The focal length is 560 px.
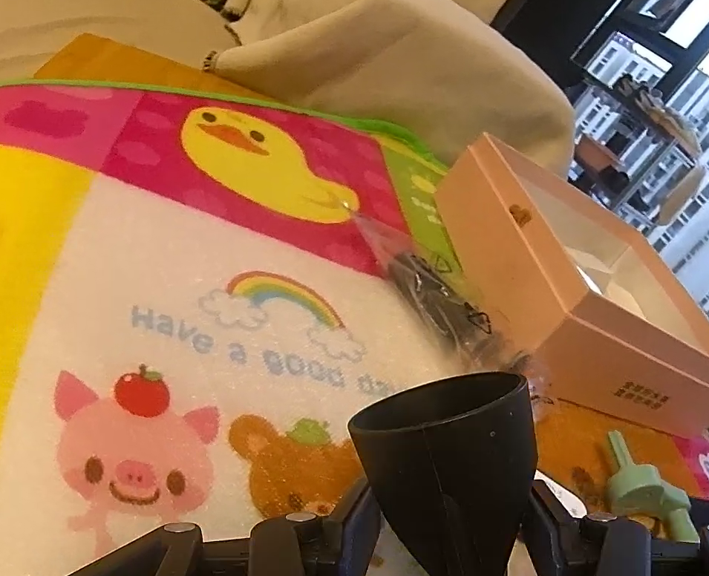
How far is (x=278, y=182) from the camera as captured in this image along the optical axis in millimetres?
323

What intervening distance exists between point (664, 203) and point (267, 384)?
7.756ft

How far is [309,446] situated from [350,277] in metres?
0.12

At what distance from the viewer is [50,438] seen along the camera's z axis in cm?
13.8

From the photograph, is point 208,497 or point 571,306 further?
point 571,306

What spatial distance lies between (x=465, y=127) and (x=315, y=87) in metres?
0.14

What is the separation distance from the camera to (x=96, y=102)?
0.29 metres

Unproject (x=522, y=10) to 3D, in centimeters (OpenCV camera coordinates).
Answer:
(26.0, -47.9, 82.6)

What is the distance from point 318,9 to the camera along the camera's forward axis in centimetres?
52.6

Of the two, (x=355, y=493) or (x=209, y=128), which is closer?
(x=355, y=493)

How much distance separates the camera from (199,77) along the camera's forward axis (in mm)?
406

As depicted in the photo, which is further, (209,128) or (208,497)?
(209,128)

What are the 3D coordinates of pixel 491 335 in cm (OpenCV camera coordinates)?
(6.7, 2.3, 26.7)

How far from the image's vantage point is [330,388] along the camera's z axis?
21.3 cm

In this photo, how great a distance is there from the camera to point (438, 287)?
0.935 feet

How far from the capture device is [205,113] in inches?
13.58

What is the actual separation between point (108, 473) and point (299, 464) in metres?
0.07

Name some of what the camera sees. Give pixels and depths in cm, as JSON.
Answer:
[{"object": "black funnel", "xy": [446, 456], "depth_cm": 10.9}, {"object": "open pink box", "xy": [595, 292], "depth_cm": 25.2}, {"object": "cartoon play mat", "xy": [75, 285], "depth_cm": 18.3}]
